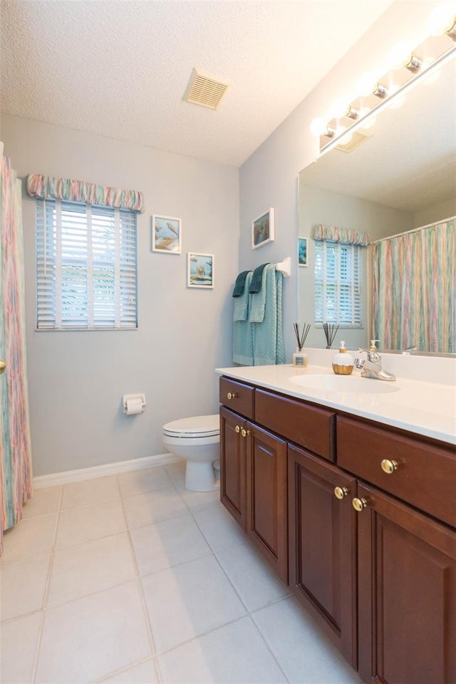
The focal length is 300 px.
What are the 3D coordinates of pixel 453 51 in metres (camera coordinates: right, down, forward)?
(0.80, -1.04, 1.06)

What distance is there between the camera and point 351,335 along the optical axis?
4.88 ft

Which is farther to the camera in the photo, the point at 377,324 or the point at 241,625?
the point at 377,324

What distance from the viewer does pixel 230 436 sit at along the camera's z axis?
4.93ft

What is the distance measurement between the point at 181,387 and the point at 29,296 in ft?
4.05

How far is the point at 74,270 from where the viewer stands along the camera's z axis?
2.07 metres

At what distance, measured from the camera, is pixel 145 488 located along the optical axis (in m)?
1.99

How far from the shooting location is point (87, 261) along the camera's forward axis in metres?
2.11

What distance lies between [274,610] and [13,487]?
1373mm

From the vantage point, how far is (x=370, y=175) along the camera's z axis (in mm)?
1391

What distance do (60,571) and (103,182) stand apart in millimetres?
2307

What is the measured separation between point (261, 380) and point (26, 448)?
154cm

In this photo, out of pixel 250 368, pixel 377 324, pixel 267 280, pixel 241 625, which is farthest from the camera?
pixel 267 280

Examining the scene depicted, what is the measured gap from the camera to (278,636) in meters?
1.00

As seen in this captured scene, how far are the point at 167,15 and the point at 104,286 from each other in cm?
148

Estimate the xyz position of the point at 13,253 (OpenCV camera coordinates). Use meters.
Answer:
(-1.17, -0.48, 1.61)

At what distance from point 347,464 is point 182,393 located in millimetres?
1744

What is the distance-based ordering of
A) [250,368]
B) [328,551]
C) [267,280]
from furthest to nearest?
[267,280] > [250,368] > [328,551]

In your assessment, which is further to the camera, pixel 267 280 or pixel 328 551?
pixel 267 280

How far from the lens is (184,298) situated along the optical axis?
2393mm

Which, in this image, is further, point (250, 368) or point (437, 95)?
point (250, 368)

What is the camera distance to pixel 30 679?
872 mm

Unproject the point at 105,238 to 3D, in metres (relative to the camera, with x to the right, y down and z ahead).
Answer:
(-0.89, -0.75, 2.15)
